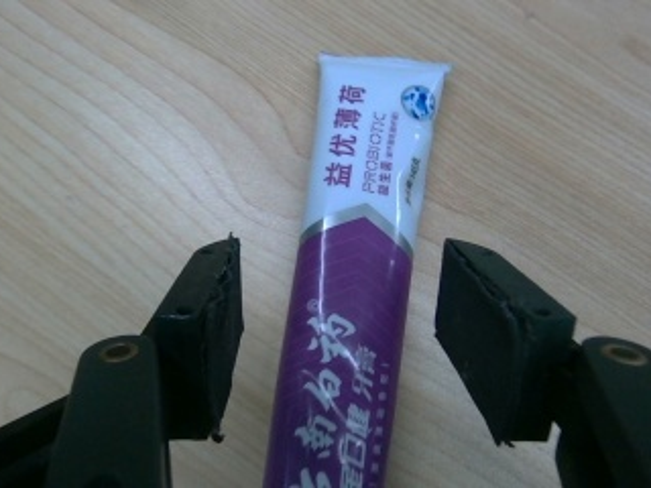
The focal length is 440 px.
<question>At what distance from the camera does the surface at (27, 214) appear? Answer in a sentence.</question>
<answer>The depth is 5.9 in.</answer>
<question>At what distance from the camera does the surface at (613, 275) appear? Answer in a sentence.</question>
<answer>The depth is 5.8 in.</answer>
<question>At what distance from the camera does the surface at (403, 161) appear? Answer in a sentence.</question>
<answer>The depth is 5.5 in.</answer>
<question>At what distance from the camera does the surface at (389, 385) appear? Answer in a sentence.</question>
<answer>The depth is 4.8 in.</answer>
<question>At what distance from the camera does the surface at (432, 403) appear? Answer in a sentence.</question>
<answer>The depth is 5.4 in.</answer>
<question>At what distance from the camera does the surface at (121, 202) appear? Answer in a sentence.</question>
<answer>The depth is 5.9 in.</answer>
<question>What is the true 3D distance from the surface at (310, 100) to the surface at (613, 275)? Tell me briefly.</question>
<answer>~4.7 in</answer>
